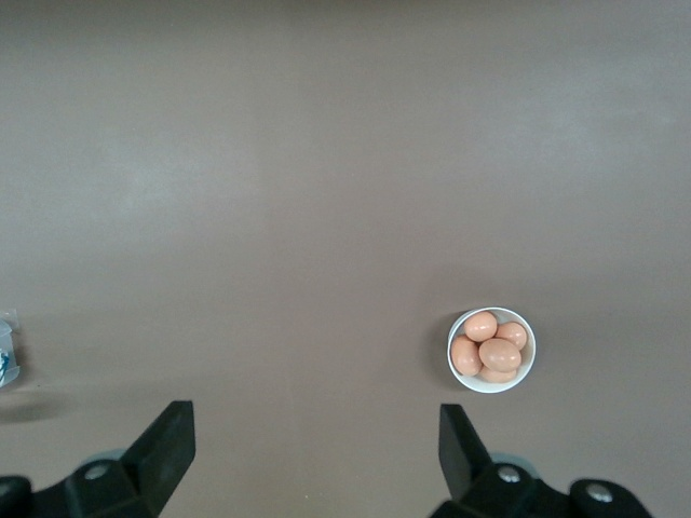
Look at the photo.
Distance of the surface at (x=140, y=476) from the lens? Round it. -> About 4 in.
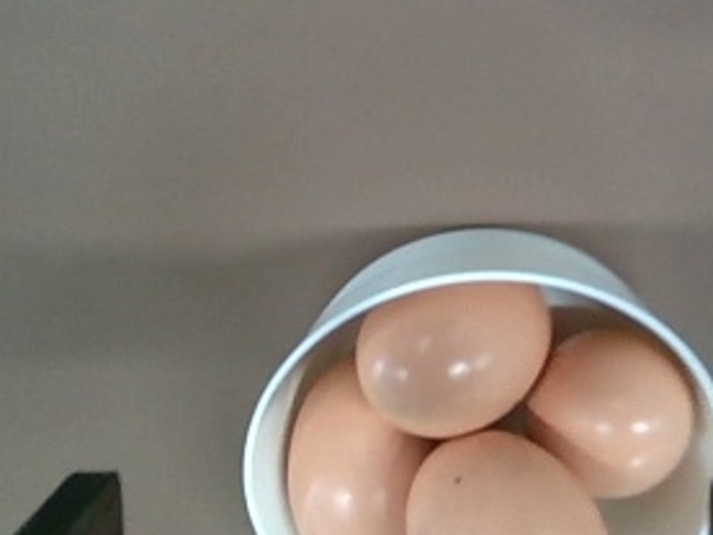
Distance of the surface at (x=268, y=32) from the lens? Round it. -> About 10 in.
